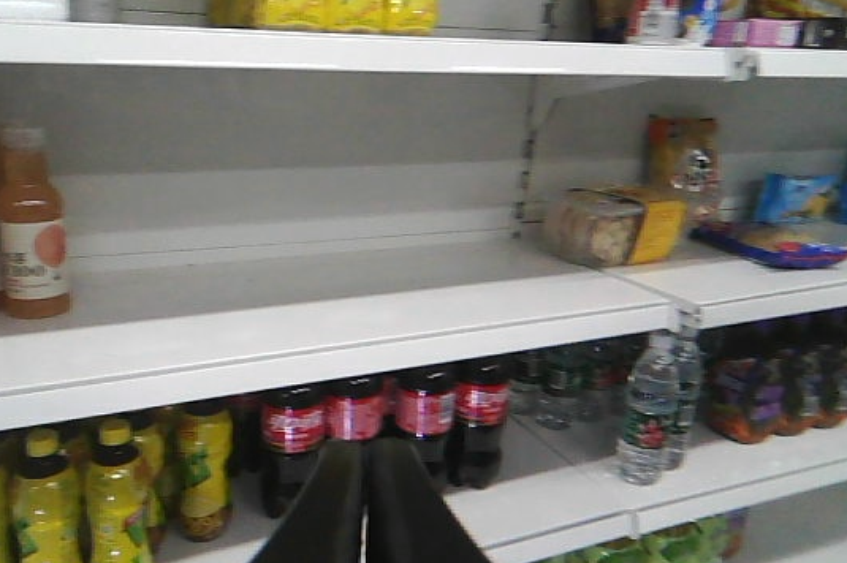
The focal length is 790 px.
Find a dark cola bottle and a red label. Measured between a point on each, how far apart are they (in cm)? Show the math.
Dark cola bottle: pixel (482, 391), depth ~ 103.5 cm
Red label: pixel (295, 430), depth ~ 95.5 cm
Gap across the image ~ 24.1 cm
Depth gap = 103.5 - 95.5 = 8.0 cm
Straight-line distance = sqrt(gap across the image**2 + depth gap**2) = sqrt(24.1**2 + 8.0**2) = 25.4 cm
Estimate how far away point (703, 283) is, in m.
1.052
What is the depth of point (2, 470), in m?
0.777
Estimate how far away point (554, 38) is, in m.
1.155
